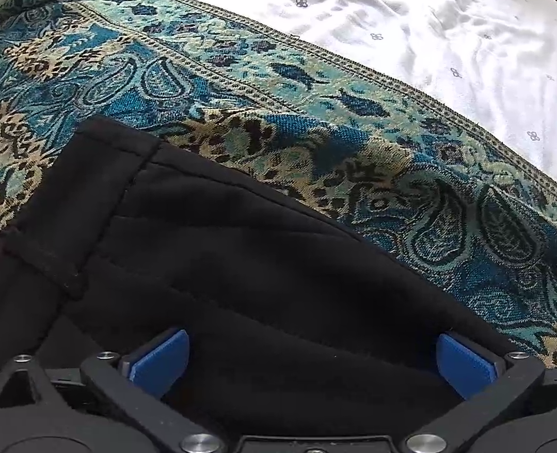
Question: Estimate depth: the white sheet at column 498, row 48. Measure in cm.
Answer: 33.7

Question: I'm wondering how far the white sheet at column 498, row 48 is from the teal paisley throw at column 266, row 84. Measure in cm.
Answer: 28.3

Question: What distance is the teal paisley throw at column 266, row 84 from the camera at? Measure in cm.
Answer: 23.8

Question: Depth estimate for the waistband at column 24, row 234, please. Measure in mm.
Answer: 154

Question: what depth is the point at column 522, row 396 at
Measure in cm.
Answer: 6.8

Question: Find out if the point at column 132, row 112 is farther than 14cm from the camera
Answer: Yep

